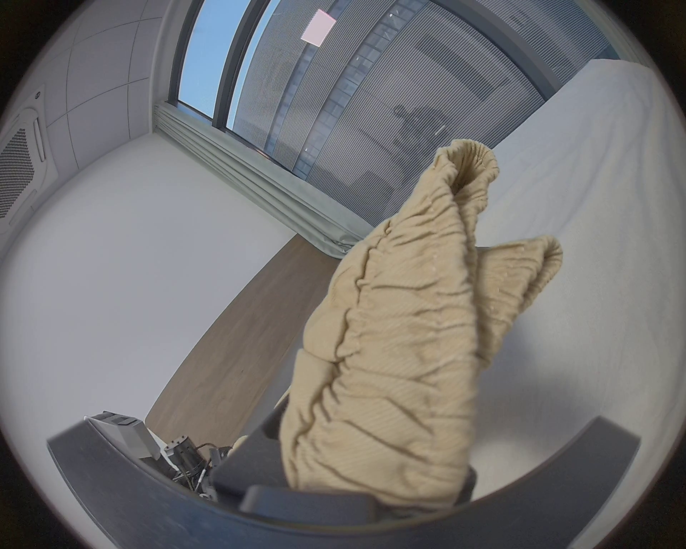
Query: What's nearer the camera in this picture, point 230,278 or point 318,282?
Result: point 230,278
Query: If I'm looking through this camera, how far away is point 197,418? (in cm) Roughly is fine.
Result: 56 cm
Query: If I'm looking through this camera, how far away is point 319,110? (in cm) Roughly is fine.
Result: 85 cm
